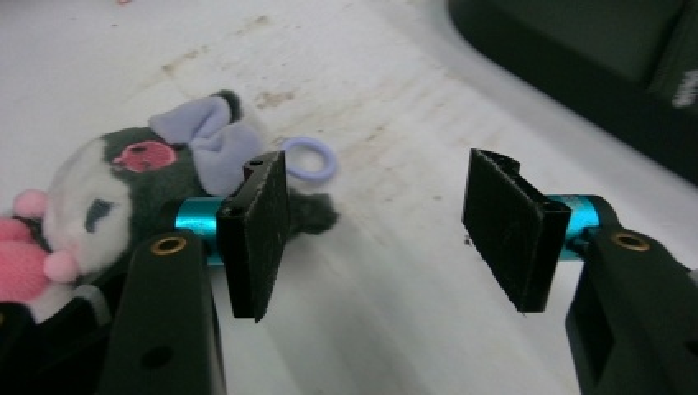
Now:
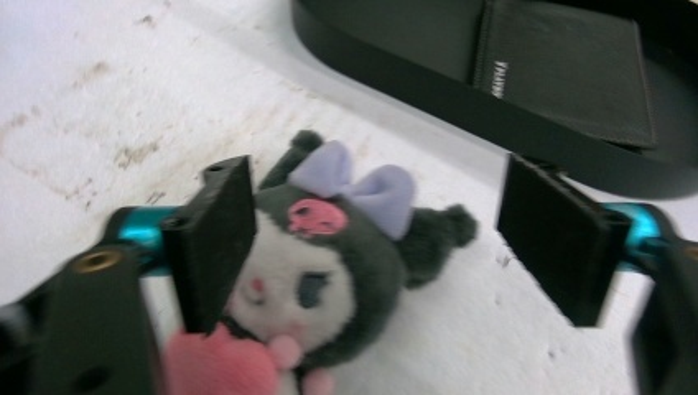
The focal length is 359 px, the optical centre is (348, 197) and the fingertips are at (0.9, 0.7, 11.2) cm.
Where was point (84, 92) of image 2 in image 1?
[245, 40]
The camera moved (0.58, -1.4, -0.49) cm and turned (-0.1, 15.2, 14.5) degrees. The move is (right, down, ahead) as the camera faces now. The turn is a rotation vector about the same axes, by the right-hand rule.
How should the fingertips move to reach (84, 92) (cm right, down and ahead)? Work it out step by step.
Same point in image 1: (245, 40)
Lens distortion: small
With the camera's turn undone = (245, 40) rotated by (0.1, -15.2, -14.5) degrees = (87, 65)
Shift in y = 65 - 92 = -27 px
Pixels from centre = 65 - 197 = -132 px
Depth = (focal length * move down - pixels from centre * move ahead) / shift = (359 * (-1.4) - (-132) * (-0.49)) / (-27) = (-502.6 - 64.68) / (-27) = -567.28 / (-27) = 21.0 cm
Right of the camera ~ -15.6 cm
Down from the camera ~ -6.2 cm
Offset = (right, down, depth) - fingertips = (-15.6, -6.2, 21.0) - (0.9, 0.7, 11.2) = (-16.5, -6.9, 9.8) cm
Would the fingertips close on that exact spot? no
